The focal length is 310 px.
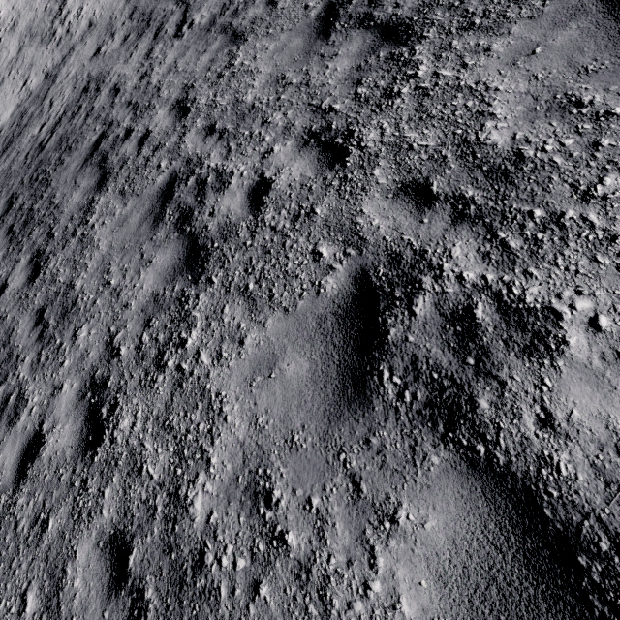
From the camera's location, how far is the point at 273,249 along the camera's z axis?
3.41 metres

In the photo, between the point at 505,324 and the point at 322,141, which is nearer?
the point at 505,324

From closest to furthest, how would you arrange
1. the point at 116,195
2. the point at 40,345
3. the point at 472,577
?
1. the point at 472,577
2. the point at 40,345
3. the point at 116,195

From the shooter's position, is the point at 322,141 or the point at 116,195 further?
the point at 116,195

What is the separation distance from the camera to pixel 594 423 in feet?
5.73

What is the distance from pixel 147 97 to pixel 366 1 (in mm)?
5237

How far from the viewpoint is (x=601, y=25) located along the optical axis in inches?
115

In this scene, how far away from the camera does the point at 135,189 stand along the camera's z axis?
18.0 feet

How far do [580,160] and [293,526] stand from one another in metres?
3.51

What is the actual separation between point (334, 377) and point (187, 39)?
31.9ft

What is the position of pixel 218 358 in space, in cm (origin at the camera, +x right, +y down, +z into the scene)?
(-90, 48, 306)

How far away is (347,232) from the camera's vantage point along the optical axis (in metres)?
3.08

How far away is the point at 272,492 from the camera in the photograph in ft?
7.54

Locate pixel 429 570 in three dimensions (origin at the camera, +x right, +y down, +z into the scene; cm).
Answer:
(68, 148, 176)

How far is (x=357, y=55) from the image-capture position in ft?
14.5

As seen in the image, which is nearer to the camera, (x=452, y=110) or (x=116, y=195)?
(x=452, y=110)

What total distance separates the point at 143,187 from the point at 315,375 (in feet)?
15.9

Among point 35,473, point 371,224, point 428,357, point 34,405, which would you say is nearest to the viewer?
point 428,357

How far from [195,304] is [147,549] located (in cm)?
226

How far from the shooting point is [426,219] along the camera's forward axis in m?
2.77

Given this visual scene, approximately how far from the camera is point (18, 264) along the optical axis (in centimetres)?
619

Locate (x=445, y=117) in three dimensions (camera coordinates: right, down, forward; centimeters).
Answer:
(140, -200, 322)

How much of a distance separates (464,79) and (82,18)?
58.1ft
